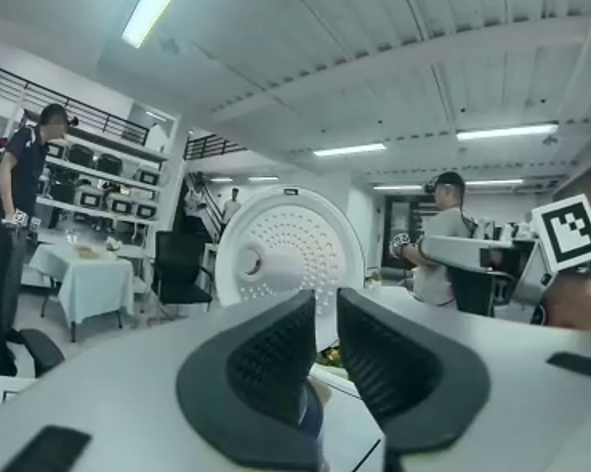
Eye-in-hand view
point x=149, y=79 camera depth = 2599 millimeters
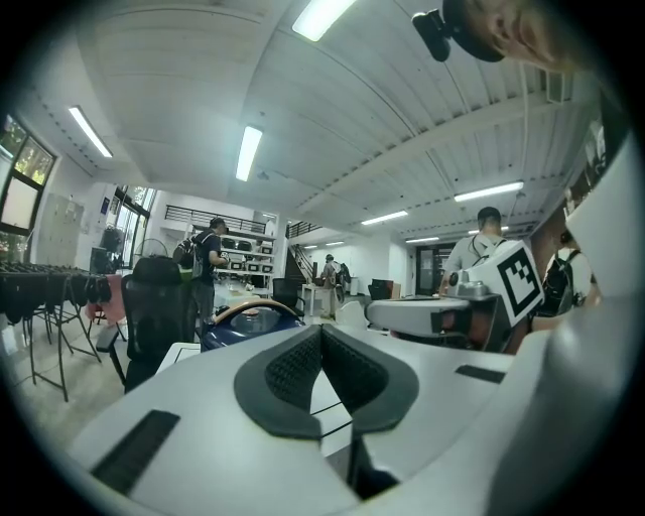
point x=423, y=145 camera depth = 1424 millimeters
